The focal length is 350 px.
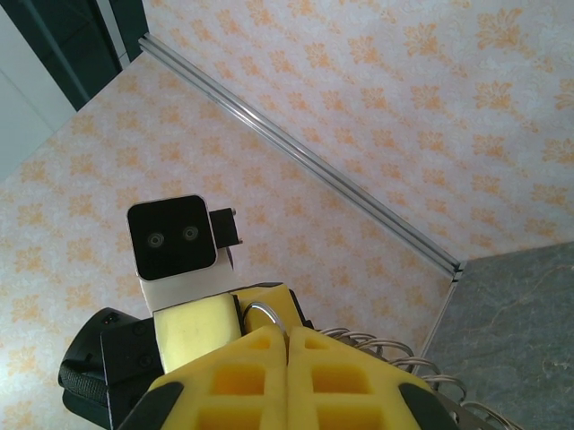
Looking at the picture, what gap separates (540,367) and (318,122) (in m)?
0.567

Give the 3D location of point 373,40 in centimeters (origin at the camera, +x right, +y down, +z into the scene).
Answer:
(12.2, -25.2, 51.2)

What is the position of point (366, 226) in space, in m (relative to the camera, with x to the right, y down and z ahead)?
(0.188, 0.035, 0.873)

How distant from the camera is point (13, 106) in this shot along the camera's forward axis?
2030 mm

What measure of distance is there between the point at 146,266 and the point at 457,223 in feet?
2.351

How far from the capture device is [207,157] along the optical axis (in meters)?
0.827

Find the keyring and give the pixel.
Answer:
(260, 312)

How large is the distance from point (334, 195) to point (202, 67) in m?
0.444

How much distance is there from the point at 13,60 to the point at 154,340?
236.3 centimetres

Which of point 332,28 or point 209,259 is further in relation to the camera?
point 332,28

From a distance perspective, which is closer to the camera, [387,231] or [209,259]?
[209,259]

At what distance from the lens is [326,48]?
1.886 feet

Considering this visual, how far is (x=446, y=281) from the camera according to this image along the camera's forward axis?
2.894 feet

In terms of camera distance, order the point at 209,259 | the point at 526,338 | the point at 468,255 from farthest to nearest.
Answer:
the point at 468,255
the point at 526,338
the point at 209,259

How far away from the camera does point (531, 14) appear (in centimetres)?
37.4

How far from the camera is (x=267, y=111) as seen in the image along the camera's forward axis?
825 mm

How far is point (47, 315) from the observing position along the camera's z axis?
2.225ft

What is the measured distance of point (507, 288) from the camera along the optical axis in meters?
0.643
